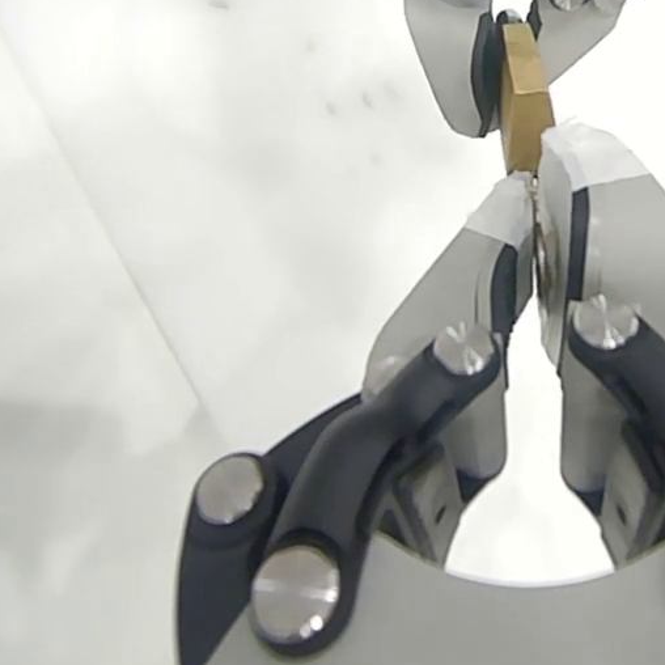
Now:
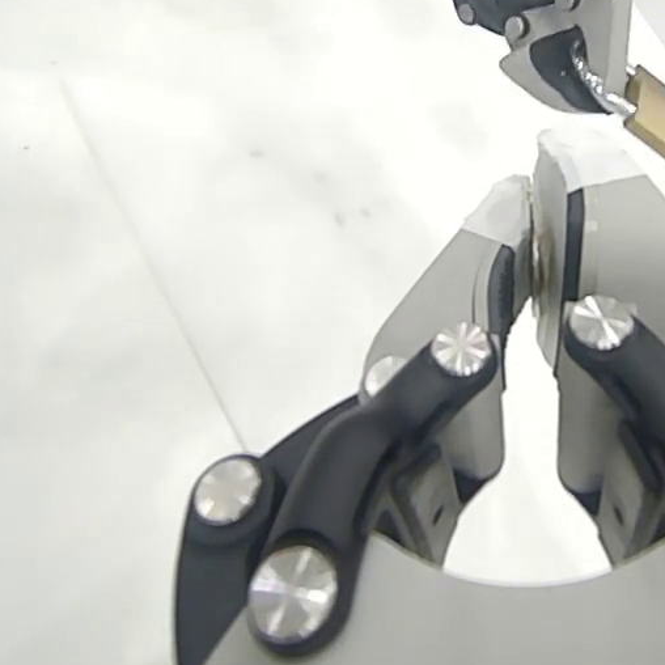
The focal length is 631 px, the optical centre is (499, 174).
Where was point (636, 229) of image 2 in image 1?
moved
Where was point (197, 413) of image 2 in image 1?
[145, 367]
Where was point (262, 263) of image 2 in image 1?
[231, 163]
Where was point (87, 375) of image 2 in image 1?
out of view
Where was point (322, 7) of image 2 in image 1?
out of view
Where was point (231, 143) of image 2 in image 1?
out of view
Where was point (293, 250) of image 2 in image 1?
[274, 146]
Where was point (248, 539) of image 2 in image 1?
on the gripper
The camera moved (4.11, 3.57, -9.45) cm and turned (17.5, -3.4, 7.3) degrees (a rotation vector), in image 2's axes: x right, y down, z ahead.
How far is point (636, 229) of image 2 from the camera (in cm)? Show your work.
Same point in image 1: it moved, so can't triangulate
Depth ~ 10.4 cm
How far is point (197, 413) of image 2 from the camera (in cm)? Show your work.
Same point in image 1: (145, 367)
Lens distortion: too large to triangulate
Depth ~ 28.7 cm
